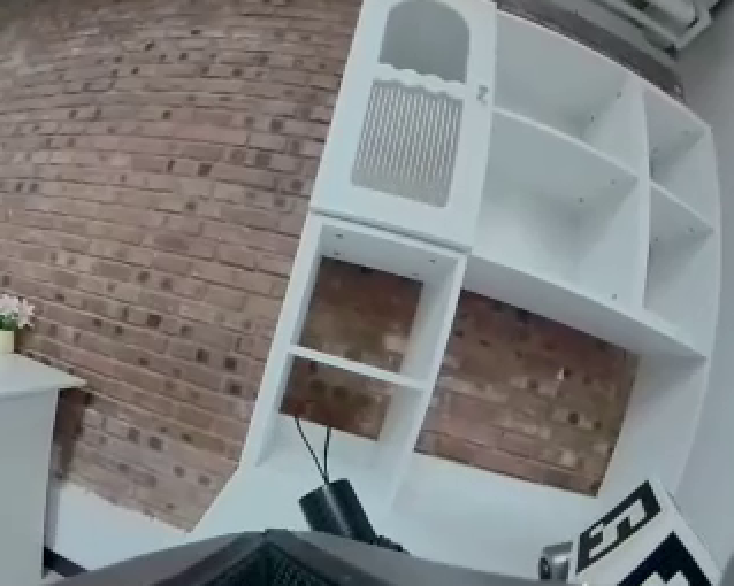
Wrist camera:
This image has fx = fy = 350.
- Estimate depth: pixel (12, 83). (Unit: cm)
- 85.5 cm
- Please report the distance between the lens and pixel (293, 76). (Unit: cm)
- 98.3 cm
- Pixel (24, 483) is how far from the camera? (Unit: cm)
- 51.1 cm
